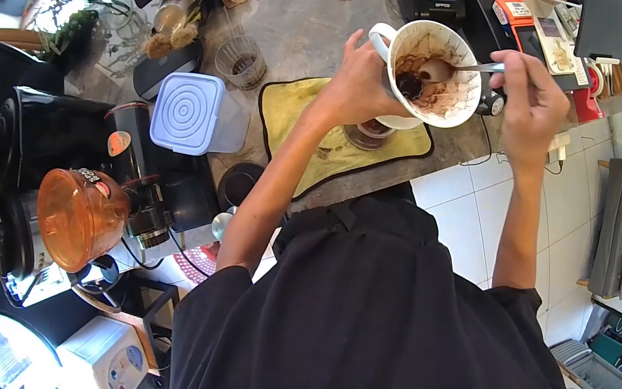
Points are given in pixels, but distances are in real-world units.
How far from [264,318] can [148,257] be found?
18.61 inches

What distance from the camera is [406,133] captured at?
0.510 meters

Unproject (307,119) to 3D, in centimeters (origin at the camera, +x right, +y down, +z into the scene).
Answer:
(-0.5, -8.2, 29.5)

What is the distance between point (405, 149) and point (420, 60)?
0.820ft

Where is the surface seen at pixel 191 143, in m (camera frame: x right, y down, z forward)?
(-0.160, -0.066, 0.338)

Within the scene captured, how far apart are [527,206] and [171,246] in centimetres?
63.3

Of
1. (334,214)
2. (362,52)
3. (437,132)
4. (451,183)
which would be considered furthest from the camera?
(451,183)

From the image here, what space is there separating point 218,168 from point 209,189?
46mm

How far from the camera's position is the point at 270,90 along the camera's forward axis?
20.15 inches

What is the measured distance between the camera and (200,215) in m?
0.520

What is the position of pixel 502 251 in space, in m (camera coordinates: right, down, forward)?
(0.257, 0.078, 0.302)

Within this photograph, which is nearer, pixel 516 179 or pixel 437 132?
pixel 516 179

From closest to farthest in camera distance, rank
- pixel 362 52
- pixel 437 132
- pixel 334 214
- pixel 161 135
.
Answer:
pixel 362 52
pixel 161 135
pixel 334 214
pixel 437 132

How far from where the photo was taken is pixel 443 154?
1.694 ft

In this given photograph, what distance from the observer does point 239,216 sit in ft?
1.149

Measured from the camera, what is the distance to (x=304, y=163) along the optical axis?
32.8 centimetres

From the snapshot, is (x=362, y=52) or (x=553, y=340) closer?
(x=362, y=52)

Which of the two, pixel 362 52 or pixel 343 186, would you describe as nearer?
pixel 362 52

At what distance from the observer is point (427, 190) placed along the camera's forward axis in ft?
4.544

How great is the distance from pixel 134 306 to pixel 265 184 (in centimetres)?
177.3

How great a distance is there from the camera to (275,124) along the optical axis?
0.518 meters

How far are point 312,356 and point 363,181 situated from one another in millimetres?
381

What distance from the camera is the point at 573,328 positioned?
161.4 cm
